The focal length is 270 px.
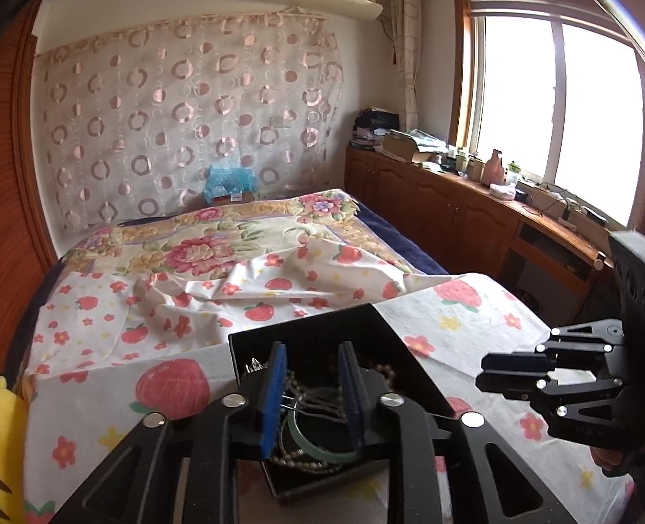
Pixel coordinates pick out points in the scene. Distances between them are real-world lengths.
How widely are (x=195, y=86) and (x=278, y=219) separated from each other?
1204 mm

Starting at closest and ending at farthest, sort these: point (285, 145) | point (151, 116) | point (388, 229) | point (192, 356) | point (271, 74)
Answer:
point (192, 356) < point (388, 229) < point (151, 116) < point (271, 74) < point (285, 145)

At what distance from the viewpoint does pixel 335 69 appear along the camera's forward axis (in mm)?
1700

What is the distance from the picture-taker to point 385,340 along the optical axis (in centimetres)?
21.4

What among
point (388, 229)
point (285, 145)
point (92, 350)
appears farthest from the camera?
point (285, 145)

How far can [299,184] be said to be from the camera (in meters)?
2.070

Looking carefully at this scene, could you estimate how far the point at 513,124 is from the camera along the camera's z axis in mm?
1309

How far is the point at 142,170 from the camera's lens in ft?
4.800

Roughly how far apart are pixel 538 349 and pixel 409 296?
204 mm

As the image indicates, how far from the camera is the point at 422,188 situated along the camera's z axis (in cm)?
152.9

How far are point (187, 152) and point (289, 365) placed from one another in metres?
1.853

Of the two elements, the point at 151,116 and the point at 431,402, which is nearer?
the point at 431,402

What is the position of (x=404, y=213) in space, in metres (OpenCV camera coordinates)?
(0.551, -0.331, 1.719)

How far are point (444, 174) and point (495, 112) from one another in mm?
782

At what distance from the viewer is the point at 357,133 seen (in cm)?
203.3

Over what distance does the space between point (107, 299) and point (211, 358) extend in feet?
2.222

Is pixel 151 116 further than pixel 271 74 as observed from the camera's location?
No

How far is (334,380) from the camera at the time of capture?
0.218m

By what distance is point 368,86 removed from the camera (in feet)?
6.200

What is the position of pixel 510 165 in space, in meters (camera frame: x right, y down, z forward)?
(1.110, -0.596, 1.220)

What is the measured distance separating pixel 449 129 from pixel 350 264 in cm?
157.0

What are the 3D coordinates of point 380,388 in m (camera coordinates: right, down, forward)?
(0.020, 0.043, 0.082)
